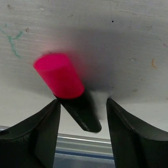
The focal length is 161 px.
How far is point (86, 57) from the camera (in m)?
0.111
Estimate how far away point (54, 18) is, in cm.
9.2
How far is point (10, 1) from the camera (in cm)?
8.7
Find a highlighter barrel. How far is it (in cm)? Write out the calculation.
Position in the image: (82, 115)
Opposite edges: (73, 118), (93, 101)
Span in the image = sqrt((93 - 73)^2 + (118 - 101)^2) = 26 px
Real span ≈ 2.4 cm
Distance from the camera = focal length * real span / span in the image = 161 * 2.4 / 26 = 14.9 cm
